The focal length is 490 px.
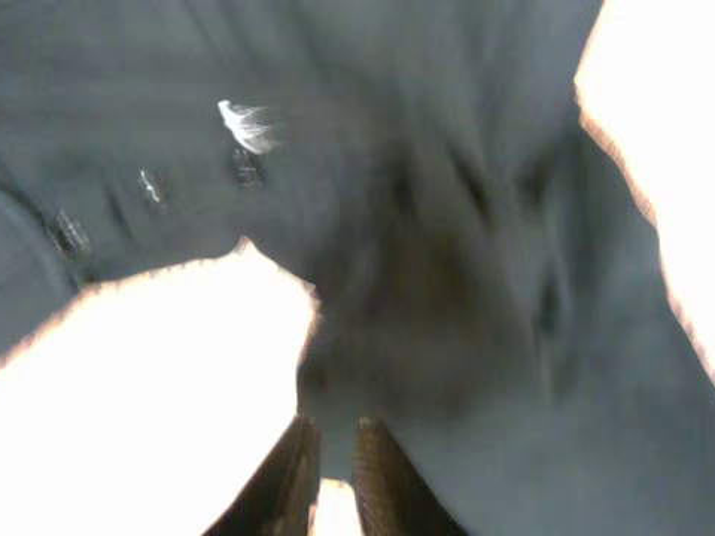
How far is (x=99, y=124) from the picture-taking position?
182mm

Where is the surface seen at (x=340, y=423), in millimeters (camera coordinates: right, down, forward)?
(-7, 63, 195)

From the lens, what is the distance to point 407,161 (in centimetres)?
18.8

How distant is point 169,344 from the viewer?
193mm

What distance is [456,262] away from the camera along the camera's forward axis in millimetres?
190

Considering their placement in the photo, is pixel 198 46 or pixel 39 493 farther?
pixel 39 493

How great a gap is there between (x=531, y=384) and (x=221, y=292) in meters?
0.129

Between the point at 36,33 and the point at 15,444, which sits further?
the point at 15,444

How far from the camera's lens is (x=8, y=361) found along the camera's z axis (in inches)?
7.58

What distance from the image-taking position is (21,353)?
192mm

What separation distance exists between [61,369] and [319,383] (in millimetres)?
107

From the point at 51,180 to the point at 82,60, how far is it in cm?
4.8

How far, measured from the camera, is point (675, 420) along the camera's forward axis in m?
0.197

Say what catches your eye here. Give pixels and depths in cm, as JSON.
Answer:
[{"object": "black shirt", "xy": [429, 194], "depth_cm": 18.8}]

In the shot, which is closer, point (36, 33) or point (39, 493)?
point (36, 33)

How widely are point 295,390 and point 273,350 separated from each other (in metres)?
0.019

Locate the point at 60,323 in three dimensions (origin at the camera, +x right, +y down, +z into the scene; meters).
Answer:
(-0.122, 0.023, 0.191)

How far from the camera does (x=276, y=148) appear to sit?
0.184 m
